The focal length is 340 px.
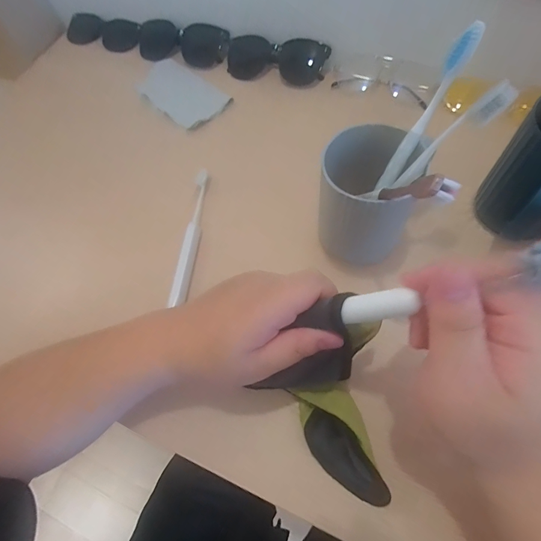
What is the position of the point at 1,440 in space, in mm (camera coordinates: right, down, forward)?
(-192, 121, 245)

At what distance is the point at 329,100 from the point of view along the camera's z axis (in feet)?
1.48

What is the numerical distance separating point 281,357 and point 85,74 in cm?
49.7

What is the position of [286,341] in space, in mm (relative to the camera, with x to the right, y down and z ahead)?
(10, 45, 220)

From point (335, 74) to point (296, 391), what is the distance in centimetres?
39.9

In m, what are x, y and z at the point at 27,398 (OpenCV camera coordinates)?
(-0.163, 0.086, 0.231)

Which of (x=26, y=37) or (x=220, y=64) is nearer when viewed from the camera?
(x=220, y=64)

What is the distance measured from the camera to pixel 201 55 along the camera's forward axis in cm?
48.5

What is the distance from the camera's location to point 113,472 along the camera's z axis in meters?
1.15

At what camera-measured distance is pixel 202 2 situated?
0.68 meters

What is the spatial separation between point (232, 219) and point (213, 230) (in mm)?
30

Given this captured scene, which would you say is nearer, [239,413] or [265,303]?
[265,303]

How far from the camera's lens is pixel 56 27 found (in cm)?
59.4

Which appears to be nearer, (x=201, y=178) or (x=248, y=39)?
(x=201, y=178)

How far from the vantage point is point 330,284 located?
0.728ft

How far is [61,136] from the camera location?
1.579 feet

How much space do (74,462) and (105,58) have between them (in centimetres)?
120.4

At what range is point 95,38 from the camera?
515 mm

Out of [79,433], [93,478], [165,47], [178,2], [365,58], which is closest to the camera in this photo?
[79,433]

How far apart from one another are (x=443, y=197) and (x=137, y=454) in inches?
52.61

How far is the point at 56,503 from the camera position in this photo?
1.06m

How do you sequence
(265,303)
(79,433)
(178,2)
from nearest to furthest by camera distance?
(265,303) → (79,433) → (178,2)

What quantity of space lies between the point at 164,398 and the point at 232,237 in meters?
0.27
